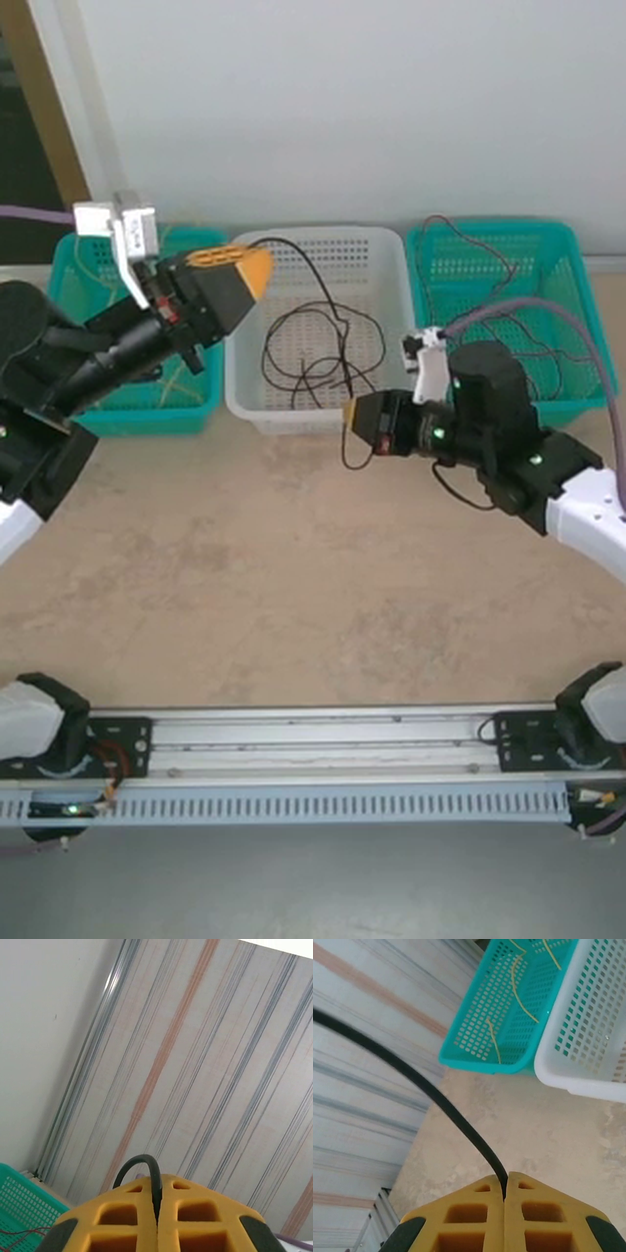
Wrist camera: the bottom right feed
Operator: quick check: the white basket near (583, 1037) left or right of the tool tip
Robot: Right, I think.
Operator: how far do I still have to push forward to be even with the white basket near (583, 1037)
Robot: Around 26.1 centimeters to go.
